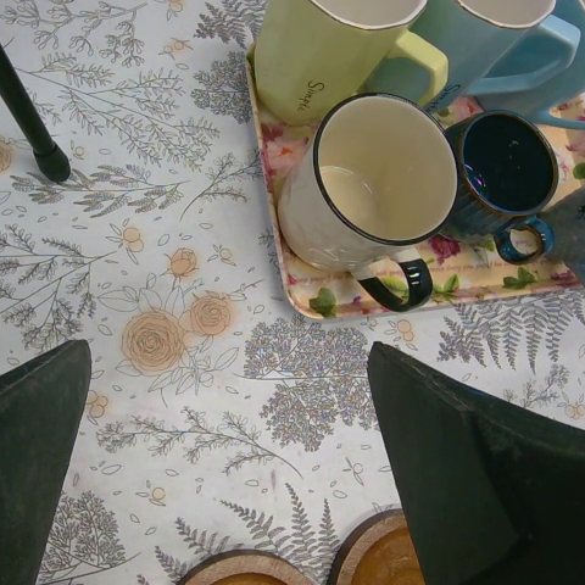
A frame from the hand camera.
<question>With a left-right mirroring error, which side of the gripper would the yellow-green cup near 318,49 show up on in the camera image, right or left?</question>
<answer>left</answer>
<question>Slicing the image top to bottom at a point between the yellow-green cup near 318,49 and the dark blue cup near 505,159, would the yellow-green cup near 318,49 be in the right or left half?</question>
<answer>left</answer>
<question>A curtain is lowered over the photo from its top edge. Which of the yellow-green cup near 318,49 or the dark blue cup near 505,159 gets covered first?</question>
<answer>the yellow-green cup</answer>
<question>Which sideways error, left or right from the camera's view, does the gripper have when the dark blue cup near 505,159 is the reference?</question>
<answer>left</answer>
